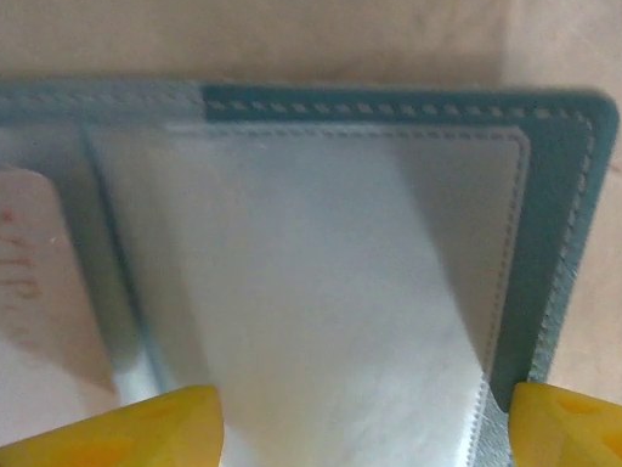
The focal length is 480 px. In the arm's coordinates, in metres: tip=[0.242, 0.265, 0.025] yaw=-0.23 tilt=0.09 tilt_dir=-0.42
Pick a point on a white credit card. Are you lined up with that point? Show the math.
White credit card: pixel (43, 376)
Spot straight below the gripper: (361, 382)
Error right in the picture ≈ -0.063 m
Error up in the picture ≈ 0.007 m
Picture right, in the arm's axes = (cos(yaw), sin(yaw)) = (cos(-0.23), sin(-0.23)) = (0.974, -0.228)
Picture up, in the arm's axes = (-sin(yaw), cos(yaw)) = (0.228, 0.974)
Move = error right * picture right + error up * picture up = -0.063 * (0.974, -0.228) + 0.007 * (0.228, 0.974) = (-0.060, 0.021) m
Target = tip + move = (0.242, 0.265) + (-0.060, 0.021) = (0.182, 0.286) m
Length of the move = sqrt((-0.060)^2 + 0.021^2) = 0.064 m
Lined up (within 0.02 m)? 0.064 >= 0.02, so no
